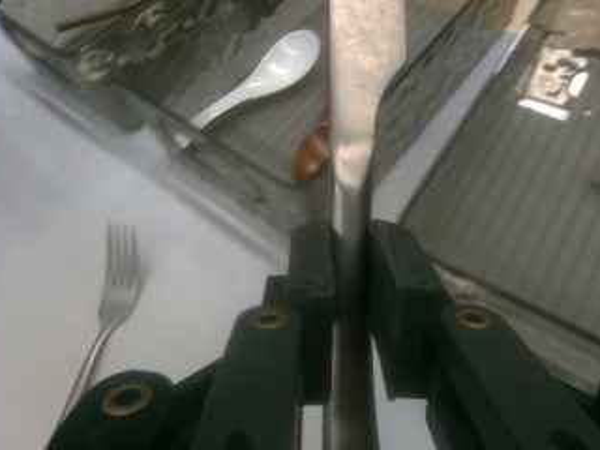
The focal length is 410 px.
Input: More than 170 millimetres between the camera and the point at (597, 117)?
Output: Yes.
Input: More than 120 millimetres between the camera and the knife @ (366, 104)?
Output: No.
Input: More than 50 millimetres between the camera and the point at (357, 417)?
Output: Yes.
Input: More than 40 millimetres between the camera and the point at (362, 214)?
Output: Yes.
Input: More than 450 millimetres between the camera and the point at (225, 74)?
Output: No.
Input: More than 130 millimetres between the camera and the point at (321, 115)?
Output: Yes.
